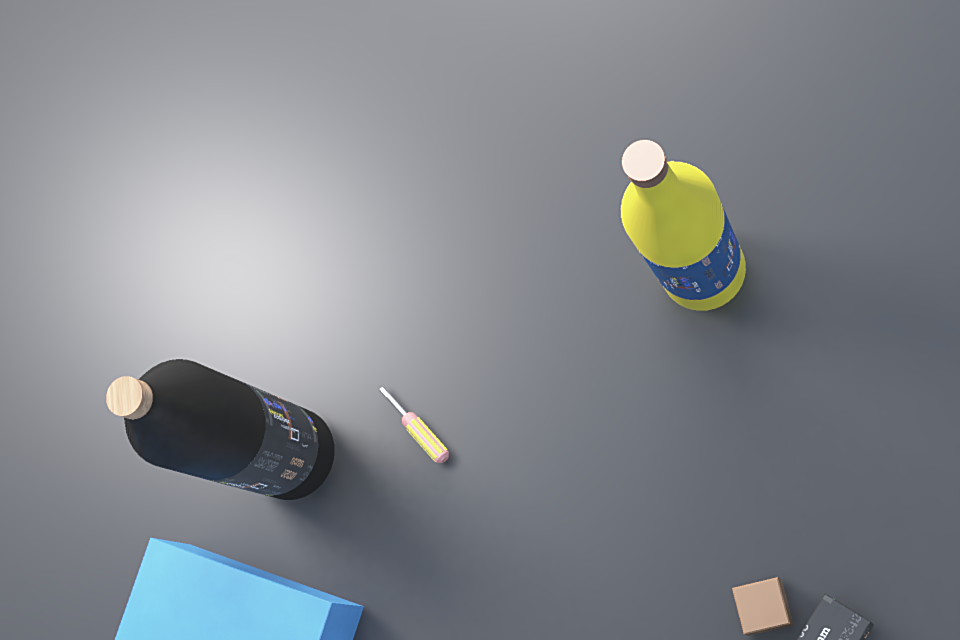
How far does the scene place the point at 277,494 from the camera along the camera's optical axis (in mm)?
1338

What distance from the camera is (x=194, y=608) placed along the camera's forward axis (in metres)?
1.30

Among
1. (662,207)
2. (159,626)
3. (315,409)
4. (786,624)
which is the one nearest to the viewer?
(662,207)

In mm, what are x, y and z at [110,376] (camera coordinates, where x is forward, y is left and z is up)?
(1462, 367, -56)

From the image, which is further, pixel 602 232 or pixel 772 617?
pixel 602 232

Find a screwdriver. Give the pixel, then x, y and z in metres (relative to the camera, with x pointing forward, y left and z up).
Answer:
[419,431], at (1.342, 0.055, -0.102)

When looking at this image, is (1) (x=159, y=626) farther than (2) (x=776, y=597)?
Yes

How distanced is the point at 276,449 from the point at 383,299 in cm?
20.8

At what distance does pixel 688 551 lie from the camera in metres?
1.26

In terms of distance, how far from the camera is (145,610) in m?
1.31

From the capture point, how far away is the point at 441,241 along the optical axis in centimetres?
139.4

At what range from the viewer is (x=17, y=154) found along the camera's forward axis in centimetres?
155.3

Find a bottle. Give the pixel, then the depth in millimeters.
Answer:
(681, 228), 1111 millimeters

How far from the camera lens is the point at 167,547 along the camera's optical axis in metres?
1.32

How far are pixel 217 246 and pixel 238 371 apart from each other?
0.13m

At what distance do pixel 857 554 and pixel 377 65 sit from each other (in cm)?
65.2

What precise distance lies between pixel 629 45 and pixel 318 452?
47.7cm

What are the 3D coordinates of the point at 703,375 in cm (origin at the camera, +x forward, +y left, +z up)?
(129.5, -19.6, -4.9)

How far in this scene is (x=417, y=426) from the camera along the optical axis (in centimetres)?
134.3
